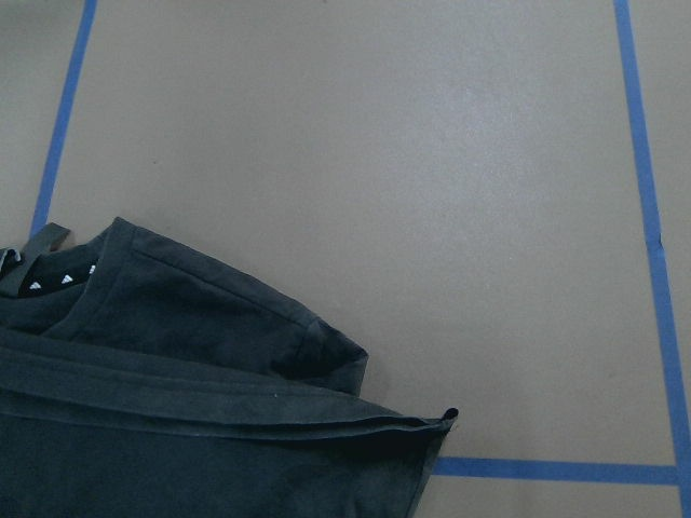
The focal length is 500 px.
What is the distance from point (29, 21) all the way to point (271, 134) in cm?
22.4

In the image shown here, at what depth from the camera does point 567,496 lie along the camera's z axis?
26.6 cm

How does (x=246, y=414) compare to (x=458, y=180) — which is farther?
(x=458, y=180)

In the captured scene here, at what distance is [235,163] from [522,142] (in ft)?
0.631

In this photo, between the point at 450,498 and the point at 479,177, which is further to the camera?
the point at 479,177

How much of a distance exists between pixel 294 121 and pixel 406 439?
8.62 inches

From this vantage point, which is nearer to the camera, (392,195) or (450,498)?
(450,498)

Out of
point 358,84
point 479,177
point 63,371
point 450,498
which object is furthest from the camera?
point 358,84

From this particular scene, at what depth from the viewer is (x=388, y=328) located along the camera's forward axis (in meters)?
0.300

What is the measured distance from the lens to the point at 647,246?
0.999 ft

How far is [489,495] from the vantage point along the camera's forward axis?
268 millimetres

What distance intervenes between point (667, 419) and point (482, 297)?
11.9 cm

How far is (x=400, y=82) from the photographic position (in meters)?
0.351

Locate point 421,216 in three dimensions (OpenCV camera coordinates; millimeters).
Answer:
(48, -26, 320)

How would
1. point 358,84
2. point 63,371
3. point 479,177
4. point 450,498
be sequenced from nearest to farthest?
point 450,498, point 63,371, point 479,177, point 358,84

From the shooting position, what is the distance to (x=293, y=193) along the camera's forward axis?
1.085ft

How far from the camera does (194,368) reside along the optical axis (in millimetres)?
294

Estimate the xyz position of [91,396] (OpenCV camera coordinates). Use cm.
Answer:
(-14.8, 8.1, 28.8)

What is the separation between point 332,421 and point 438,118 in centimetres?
20.9

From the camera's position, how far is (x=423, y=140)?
13.22 inches

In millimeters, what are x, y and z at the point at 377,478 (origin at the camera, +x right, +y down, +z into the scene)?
(16, 120, 270)

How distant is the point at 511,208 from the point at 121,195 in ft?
0.847

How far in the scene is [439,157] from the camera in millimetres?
332
